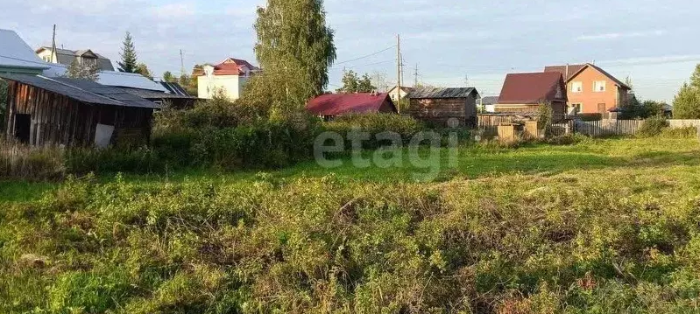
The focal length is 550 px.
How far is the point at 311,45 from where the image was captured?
120ft

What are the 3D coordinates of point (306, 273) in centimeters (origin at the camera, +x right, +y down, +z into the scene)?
(-43, 116, 555)

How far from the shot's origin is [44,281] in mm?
5716

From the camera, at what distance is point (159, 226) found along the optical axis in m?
7.58

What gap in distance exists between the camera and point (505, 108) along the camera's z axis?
45.2 metres

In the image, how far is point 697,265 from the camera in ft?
18.0

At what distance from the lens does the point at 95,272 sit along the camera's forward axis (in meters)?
5.86

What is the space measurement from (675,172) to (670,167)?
166cm

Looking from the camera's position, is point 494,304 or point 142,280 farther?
point 142,280

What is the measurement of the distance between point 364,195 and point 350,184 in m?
1.73

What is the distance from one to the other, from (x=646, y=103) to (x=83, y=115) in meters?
38.7

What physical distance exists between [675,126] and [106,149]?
29574mm

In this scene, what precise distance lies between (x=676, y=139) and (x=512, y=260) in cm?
2710

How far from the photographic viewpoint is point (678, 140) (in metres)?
27.5

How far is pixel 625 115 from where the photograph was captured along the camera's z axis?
41.0 metres

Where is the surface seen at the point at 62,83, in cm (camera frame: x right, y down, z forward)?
(-832, -214, 1666)

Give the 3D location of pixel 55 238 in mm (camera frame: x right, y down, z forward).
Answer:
(-3610, 1001, 7089)

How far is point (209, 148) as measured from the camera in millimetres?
15522

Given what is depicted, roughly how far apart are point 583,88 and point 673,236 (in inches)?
1935

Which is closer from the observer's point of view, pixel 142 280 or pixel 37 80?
pixel 142 280

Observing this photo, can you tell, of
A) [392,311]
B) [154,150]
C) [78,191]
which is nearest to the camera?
[392,311]

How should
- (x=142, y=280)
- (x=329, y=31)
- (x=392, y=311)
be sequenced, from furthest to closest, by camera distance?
(x=329, y=31) → (x=142, y=280) → (x=392, y=311)

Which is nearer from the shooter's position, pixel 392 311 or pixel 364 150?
pixel 392 311
